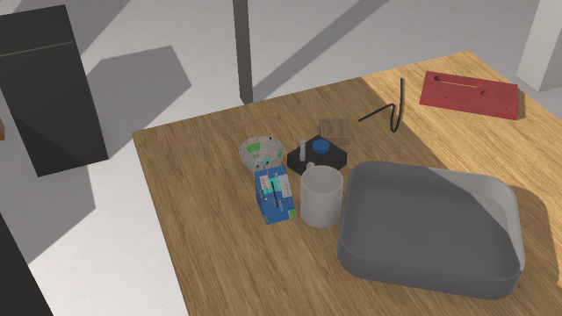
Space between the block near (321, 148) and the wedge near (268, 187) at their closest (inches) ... 2.1
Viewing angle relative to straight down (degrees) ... 49
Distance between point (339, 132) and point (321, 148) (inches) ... 3.3
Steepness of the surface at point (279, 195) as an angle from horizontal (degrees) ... 48
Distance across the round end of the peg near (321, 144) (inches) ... 1.3
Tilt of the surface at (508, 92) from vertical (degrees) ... 90
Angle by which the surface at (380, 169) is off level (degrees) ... 90
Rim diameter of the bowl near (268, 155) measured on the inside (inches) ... 3.3
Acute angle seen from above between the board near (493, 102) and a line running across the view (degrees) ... 18
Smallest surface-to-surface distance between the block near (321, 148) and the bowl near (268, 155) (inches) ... 0.3
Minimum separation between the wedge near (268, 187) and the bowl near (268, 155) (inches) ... 1.3
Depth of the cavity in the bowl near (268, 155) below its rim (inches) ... 1.7
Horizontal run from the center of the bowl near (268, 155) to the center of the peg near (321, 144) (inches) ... 4.5
